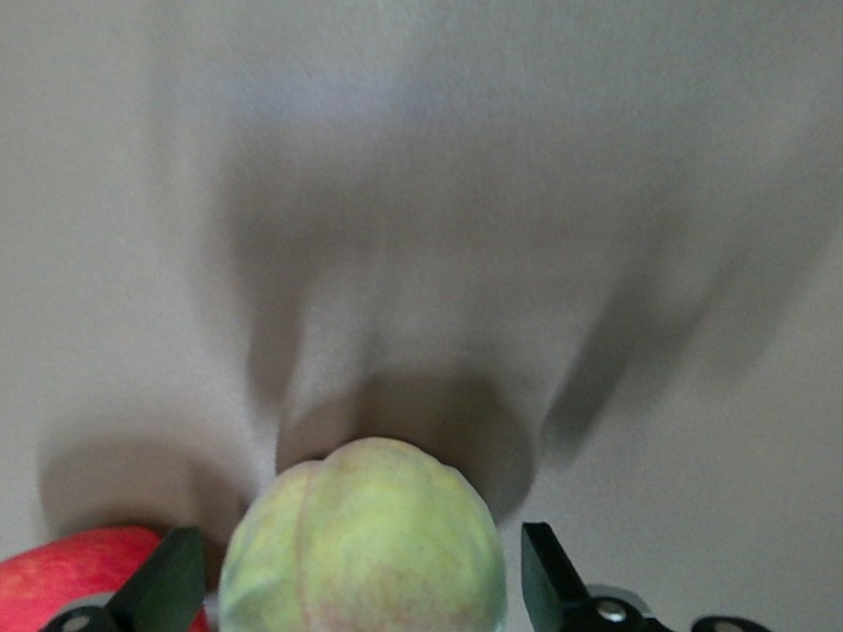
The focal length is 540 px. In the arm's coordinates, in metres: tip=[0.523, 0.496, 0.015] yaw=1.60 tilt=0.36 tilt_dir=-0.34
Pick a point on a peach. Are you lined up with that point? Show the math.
Peach: at (361, 561)
Where the gripper would land: (371, 501)
Error right in the picture ≈ 0.007 m
Error up in the picture ≈ 0.023 m (as if seen from straight overhead; perspective puts the point's pixel below the landing spot)
Picture right, in the arm's axes = (cos(yaw), sin(yaw)) = (cos(1.60), sin(1.60)) = (-0.029, 1.000)
Picture up, in the arm's axes = (-sin(yaw), cos(yaw)) = (-1.000, -0.029)
Move = error right * picture right + error up * picture up = 0.007 * (-0.029, 1.000) + 0.023 * (-1.000, -0.029) = (-0.023, 0.006) m
New position = tip + move = (0.523, 0.496) + (-0.023, 0.006) = (0.500, 0.502) m
Distance to move = sqrt((-0.023)^2 + 0.006^2) = 0.024 m
Lined up (within 0.02 m)? 0.024 >= 0.02, so no
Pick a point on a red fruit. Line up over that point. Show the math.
Red fruit: at (46, 594)
Where the gripper would land: (371, 501)
Error right in the picture ≈ -0.083 m
Error up in the picture ≈ -0.004 m
Picture right, in the arm's axes = (cos(yaw), sin(yaw)) = (cos(1.60), sin(1.60)) = (-0.029, 1.000)
Picture up, in the arm's axes = (-sin(yaw), cos(yaw)) = (-1.000, -0.029)
Move = error right * picture right + error up * picture up = -0.083 * (-0.029, 1.000) + (-0.004) * (-1.000, -0.029) = (0.006, -0.083) m
New position = tip + move = (0.523, 0.496) + (0.006, -0.083) = (0.529, 0.413) m
Distance to move = sqrt(0.006^2 + (-0.083)^2) = 0.083 m
Lined up before moving (within 0.02 m)? 0.083 >= 0.02, so no
